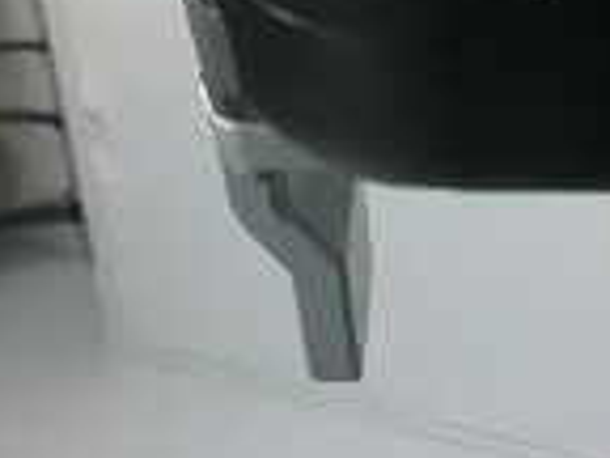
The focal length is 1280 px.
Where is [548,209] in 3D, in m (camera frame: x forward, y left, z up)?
(1.438, -0.274, 0.022)

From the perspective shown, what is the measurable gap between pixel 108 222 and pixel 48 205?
0.321 m

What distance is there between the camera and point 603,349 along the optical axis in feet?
4.875

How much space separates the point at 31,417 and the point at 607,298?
802 millimetres

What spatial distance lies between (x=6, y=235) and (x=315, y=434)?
2.680 ft

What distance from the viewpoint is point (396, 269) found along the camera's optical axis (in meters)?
1.586

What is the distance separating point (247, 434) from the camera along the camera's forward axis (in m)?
1.715

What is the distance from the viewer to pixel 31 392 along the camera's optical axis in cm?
184.5

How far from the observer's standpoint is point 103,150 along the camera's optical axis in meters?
1.735

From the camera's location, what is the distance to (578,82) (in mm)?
86

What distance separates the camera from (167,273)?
5.848 feet

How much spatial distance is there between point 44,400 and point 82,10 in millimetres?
537

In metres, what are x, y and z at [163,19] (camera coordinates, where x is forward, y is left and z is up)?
(1.591, 0.166, 0.250)

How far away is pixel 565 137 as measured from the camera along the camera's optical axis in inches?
3.53

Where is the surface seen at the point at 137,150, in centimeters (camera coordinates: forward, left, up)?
(170.5, 21.1, 10.0)

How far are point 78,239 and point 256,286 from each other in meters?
0.558

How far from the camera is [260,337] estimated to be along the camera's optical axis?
1.754 metres
